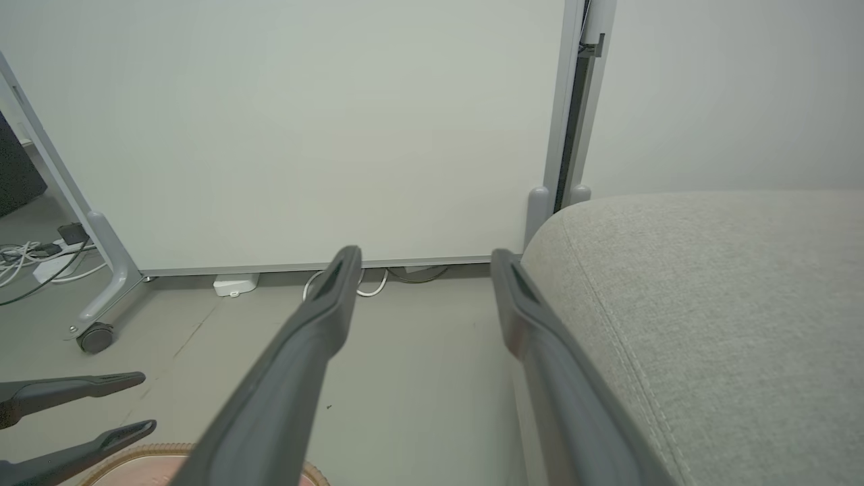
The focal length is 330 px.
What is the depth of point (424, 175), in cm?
64.1
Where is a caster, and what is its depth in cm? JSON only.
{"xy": [94, 339], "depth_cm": 66.6}
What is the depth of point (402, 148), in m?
0.612
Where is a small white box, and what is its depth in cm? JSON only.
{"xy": [229, 284], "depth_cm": 80.0}
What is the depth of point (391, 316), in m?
0.716
